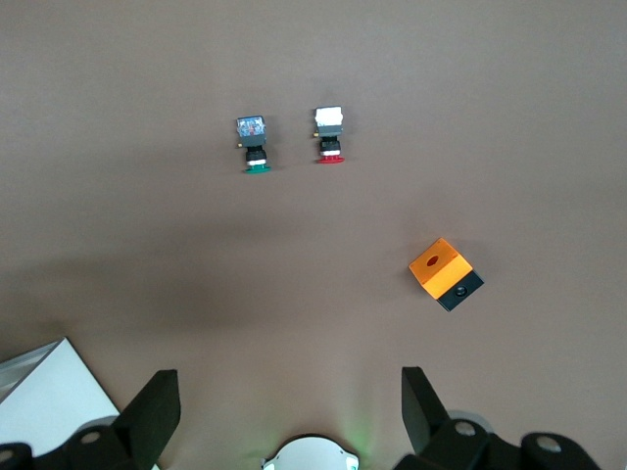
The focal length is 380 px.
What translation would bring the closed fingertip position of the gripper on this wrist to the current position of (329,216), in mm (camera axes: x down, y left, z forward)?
(-90, -32, 429)

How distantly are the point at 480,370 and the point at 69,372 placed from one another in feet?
2.349

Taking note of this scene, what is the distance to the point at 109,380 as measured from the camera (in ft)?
2.205

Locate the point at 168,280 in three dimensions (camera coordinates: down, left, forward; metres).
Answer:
(0.072, 0.240, 0.615)

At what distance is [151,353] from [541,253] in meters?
0.689

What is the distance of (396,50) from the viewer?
0.517m

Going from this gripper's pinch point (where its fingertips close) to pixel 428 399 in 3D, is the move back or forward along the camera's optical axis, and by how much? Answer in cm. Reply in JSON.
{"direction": "back", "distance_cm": 4.1}

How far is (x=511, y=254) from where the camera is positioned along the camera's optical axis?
2.061ft

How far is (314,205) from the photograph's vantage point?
0.585 meters

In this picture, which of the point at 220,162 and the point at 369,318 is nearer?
the point at 220,162

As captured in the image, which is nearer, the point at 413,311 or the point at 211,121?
the point at 211,121

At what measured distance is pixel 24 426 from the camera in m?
0.506

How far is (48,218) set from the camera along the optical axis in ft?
1.875

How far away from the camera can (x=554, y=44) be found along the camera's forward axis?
52.3cm

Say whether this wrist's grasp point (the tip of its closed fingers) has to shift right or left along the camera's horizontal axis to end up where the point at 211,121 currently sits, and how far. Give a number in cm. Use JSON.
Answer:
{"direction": "left", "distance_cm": 13.8}

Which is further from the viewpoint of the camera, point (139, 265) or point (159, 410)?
point (139, 265)

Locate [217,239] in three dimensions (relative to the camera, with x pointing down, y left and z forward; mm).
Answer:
(5, 154, 596)

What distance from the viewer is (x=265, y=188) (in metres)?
0.573

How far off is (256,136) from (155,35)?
0.185 metres

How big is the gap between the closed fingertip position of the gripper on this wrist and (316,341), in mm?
519

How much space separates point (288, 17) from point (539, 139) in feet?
1.330

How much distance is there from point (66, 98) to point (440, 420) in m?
0.607

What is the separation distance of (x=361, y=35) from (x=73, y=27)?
377mm

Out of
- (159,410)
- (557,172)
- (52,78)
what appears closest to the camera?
(159,410)

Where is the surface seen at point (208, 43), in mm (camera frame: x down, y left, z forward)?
(-258, 144, 503)

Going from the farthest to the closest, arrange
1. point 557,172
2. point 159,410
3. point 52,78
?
point 557,172
point 52,78
point 159,410

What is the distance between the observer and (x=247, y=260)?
2.004ft
